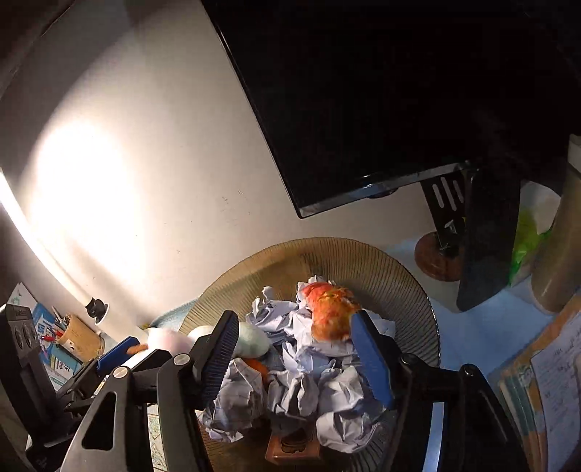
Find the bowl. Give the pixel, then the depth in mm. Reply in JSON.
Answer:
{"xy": [326, 247], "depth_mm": 258}

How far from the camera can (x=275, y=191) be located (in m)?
0.24

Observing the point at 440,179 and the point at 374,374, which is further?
the point at 440,179

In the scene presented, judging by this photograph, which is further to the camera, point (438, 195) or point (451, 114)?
point (438, 195)

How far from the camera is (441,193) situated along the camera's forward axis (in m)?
0.21

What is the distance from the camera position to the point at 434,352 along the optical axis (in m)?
0.12

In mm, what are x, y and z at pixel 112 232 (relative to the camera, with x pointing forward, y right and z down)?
(245, -261, -37)

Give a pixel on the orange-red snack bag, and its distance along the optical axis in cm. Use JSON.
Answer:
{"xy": [330, 309], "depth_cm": 16.3}

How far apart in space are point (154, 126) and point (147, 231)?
14.1cm

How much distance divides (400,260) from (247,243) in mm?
210

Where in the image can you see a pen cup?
[76,333]

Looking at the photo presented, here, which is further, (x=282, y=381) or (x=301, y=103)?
(x=282, y=381)

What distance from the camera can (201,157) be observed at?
20.9 cm

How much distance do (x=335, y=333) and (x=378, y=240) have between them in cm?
18.6

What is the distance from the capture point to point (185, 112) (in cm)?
17.3

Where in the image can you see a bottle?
(559, 254)

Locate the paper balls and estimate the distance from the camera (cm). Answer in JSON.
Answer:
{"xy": [290, 391], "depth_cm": 14.1}

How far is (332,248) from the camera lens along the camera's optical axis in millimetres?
254

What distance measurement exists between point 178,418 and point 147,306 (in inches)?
15.24

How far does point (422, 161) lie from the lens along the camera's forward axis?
11.8cm

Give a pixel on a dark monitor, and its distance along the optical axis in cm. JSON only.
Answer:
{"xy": [363, 108], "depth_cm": 9.8}

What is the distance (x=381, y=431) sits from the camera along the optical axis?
11.1 centimetres

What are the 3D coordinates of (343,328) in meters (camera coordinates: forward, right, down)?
(0.157, 0.037, 0.052)
